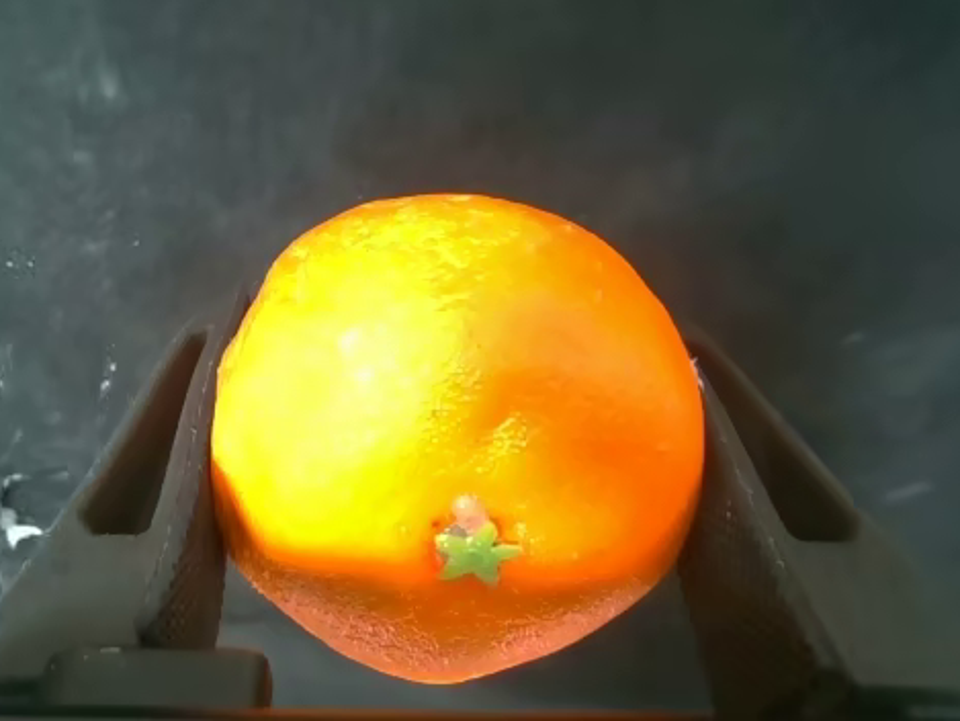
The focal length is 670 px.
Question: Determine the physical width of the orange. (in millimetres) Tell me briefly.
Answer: Somewhere near 69 millimeters.

